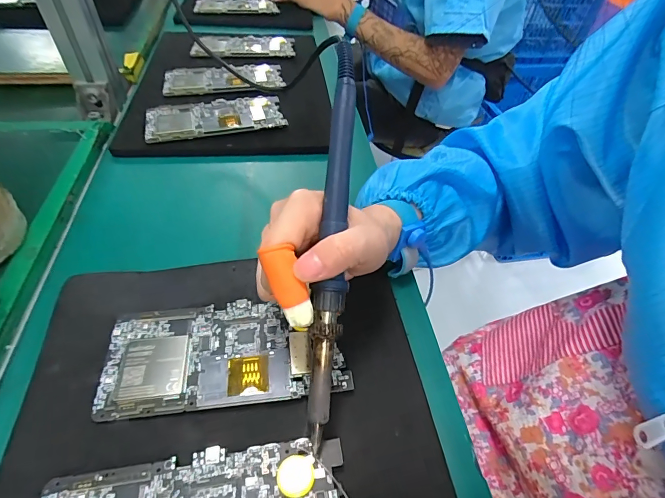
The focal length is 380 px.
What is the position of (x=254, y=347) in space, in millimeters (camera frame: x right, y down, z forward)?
(-53, 67, 257)

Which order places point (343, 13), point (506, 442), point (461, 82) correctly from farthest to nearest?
point (461, 82) → point (343, 13) → point (506, 442)

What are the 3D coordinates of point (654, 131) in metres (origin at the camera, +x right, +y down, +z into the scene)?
(0.196, -0.071, 0.231)

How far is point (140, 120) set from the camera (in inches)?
17.53

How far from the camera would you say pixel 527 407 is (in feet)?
0.99

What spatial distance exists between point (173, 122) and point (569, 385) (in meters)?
0.46

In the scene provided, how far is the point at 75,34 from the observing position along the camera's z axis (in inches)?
16.16

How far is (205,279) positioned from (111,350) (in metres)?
0.08

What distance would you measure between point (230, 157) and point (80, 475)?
31.4cm

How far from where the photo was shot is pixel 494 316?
97.9 cm

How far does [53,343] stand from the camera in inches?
10.16

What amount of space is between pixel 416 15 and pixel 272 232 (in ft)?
2.41

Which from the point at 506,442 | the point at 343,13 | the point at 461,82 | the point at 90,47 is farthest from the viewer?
the point at 461,82

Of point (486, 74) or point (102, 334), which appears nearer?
point (102, 334)

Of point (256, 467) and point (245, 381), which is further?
point (245, 381)

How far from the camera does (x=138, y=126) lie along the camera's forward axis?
1.436ft

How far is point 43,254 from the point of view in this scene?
0.996ft

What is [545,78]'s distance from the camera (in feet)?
4.96

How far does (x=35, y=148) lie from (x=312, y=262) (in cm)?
38.0

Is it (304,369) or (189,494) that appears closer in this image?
(189,494)

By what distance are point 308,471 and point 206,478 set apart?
0.179ft

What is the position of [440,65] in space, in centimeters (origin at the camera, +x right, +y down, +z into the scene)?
(20.8, -35.5, 73.4)

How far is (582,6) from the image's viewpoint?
1421 mm
